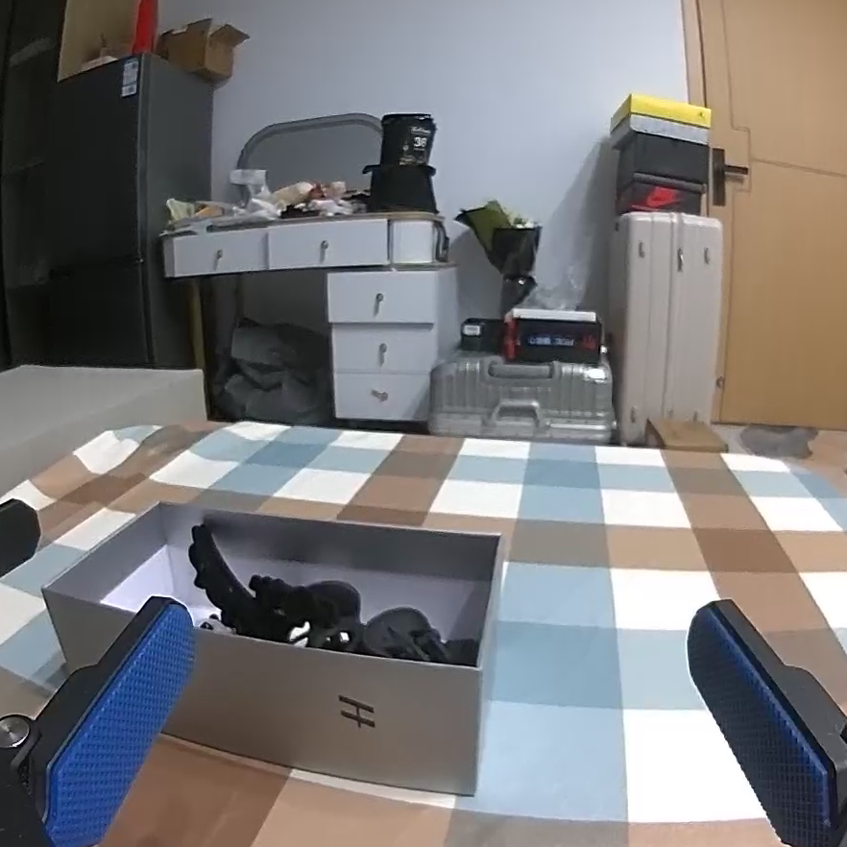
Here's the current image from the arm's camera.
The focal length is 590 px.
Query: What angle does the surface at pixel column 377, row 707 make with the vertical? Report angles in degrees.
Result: Approx. 1 degree
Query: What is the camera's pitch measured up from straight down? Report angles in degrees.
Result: Approx. 73 degrees
